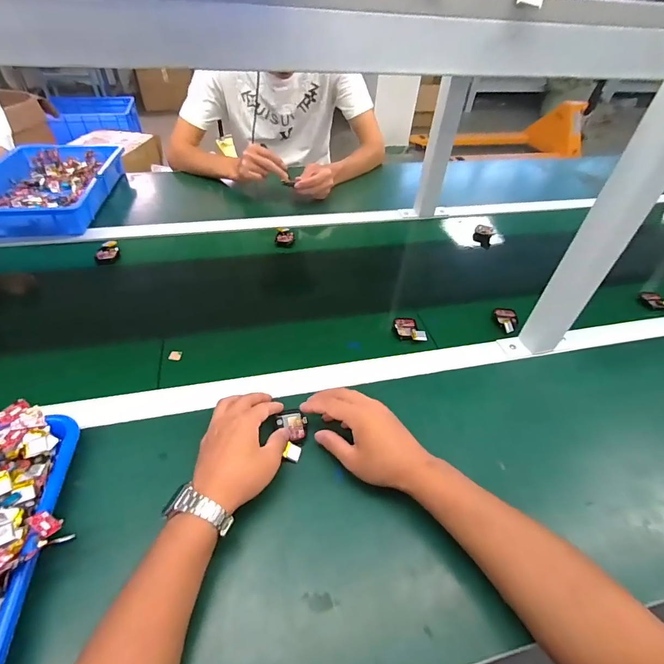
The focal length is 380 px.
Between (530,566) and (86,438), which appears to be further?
(86,438)

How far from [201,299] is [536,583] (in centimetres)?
115.8

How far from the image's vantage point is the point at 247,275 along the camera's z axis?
1297 millimetres

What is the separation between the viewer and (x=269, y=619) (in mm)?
341

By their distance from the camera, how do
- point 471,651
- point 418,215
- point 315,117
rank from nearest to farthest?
point 471,651 → point 418,215 → point 315,117

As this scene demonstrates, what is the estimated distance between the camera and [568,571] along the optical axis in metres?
0.318

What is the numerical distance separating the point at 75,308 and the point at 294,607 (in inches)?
43.12

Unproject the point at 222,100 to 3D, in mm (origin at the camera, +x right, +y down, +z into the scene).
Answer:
(-281, -597, 939)

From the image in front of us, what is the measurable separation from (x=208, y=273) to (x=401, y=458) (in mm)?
1038

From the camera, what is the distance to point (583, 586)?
311 millimetres

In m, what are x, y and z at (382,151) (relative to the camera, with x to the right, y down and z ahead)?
(0.141, -0.503, 1.020)

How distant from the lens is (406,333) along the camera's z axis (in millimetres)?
595

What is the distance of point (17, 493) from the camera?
370mm

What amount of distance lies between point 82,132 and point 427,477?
2760mm

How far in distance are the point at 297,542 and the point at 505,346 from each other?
1.345 feet

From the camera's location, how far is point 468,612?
35.1 centimetres

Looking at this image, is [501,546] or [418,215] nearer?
[501,546]

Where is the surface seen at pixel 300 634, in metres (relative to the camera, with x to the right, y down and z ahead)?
(-0.027, 0.260, 0.338)

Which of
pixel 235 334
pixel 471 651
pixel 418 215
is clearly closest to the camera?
pixel 471 651

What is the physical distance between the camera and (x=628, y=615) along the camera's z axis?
0.987 ft

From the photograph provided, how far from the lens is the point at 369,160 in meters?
1.017

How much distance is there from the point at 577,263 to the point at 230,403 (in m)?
0.475

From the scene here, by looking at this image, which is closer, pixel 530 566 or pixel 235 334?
pixel 530 566
